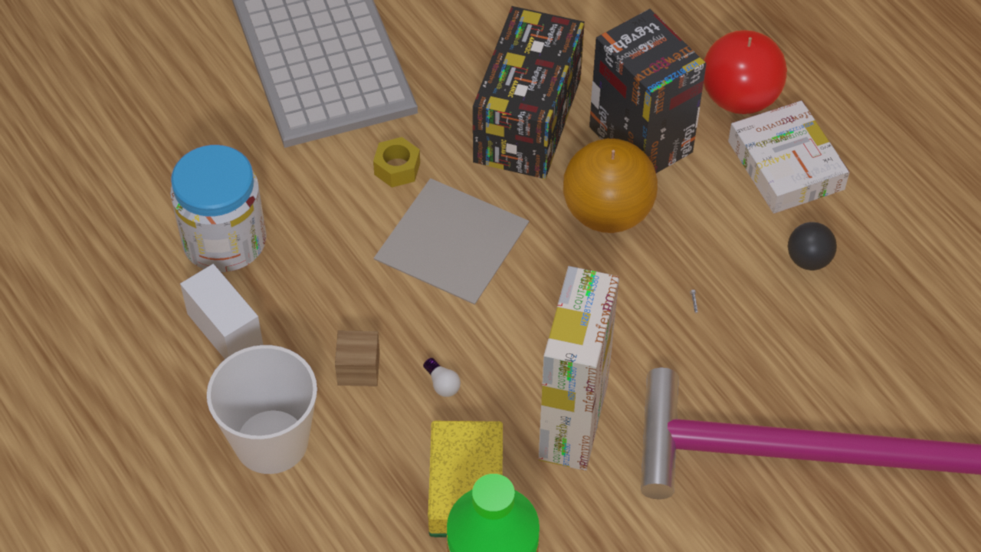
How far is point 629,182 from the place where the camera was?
1.576 meters

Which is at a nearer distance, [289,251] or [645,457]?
[645,457]

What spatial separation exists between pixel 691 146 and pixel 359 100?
0.313 metres

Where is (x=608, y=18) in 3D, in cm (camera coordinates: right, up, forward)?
(11.6, 25.3, 178.3)

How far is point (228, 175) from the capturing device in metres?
1.546

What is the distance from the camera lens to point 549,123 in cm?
160.6

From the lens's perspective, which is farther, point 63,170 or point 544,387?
point 63,170

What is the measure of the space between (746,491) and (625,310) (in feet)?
0.656

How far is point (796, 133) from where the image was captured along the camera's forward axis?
5.458ft

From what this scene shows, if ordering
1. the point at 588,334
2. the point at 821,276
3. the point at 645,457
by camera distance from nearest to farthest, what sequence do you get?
the point at 588,334
the point at 645,457
the point at 821,276

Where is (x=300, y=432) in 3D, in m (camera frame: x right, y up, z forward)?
(-0.151, -0.124, 1.444)

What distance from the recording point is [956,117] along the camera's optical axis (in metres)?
1.711

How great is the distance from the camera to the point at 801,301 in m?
1.591

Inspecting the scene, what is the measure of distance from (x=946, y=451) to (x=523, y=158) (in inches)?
17.98

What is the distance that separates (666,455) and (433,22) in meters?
0.536

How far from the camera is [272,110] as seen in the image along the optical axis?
1698mm

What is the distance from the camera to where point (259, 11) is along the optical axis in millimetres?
1765
